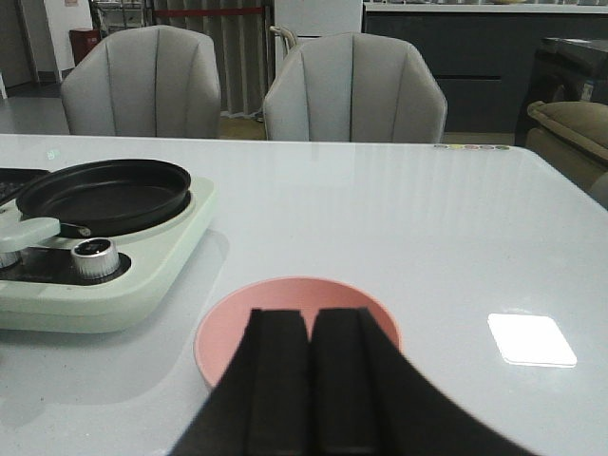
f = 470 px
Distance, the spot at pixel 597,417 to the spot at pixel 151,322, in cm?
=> Just about 34.7cm.
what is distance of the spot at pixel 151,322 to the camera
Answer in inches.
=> Roughly 16.1in from the viewpoint.
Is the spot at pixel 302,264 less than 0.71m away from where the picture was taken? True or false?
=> true
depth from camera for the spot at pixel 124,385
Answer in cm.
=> It's about 34.6cm away.
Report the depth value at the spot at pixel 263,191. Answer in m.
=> Maybe 0.678m.
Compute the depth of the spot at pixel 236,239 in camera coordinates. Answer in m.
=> Maybe 0.544m.
